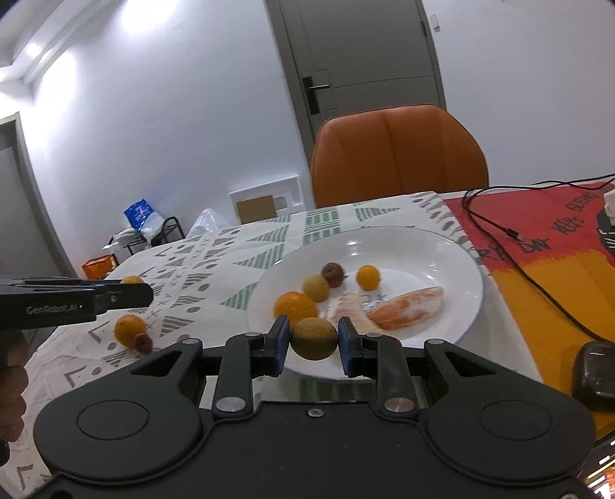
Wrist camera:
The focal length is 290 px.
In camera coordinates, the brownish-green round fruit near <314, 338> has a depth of 0.12 m.
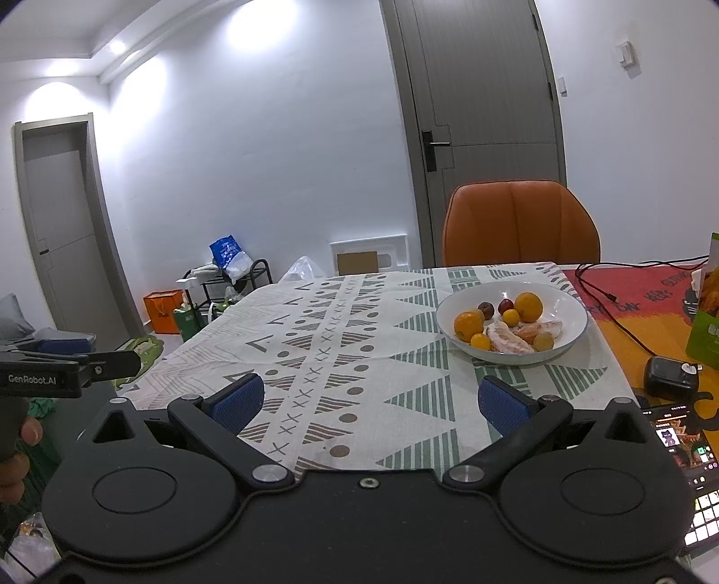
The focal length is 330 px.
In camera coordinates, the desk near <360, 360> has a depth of 0.43 m.
